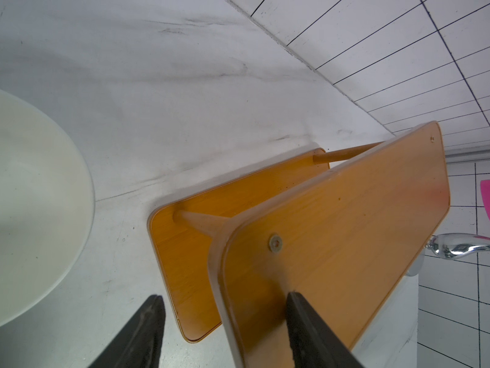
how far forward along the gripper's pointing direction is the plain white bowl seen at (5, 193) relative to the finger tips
~2.7 inches
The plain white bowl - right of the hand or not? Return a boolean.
false
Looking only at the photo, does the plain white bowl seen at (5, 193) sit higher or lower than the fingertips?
higher
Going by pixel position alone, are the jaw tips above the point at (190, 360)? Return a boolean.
true
